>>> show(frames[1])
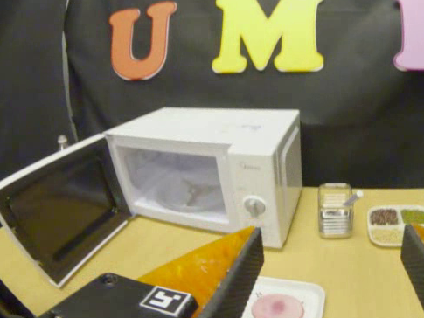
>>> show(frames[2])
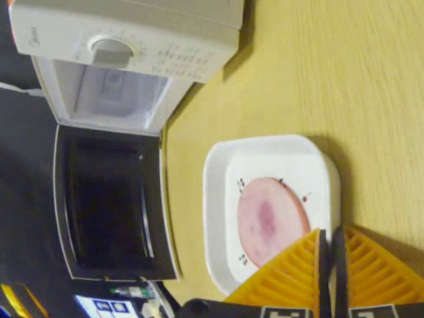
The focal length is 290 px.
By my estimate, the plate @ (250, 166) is 231 mm from the camera.
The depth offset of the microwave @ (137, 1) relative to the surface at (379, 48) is 97 mm.
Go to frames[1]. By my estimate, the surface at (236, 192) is 513 mm from the camera.
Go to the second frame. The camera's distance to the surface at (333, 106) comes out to 151 mm.
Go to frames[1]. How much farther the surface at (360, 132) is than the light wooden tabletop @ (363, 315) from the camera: 416 mm.
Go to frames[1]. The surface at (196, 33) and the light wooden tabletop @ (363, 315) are 948 mm apart.
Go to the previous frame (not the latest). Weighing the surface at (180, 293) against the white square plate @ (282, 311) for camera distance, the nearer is the surface at (180, 293).
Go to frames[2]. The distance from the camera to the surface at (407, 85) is 103 mm.
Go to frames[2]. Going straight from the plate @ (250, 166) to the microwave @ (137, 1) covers 197 mm.
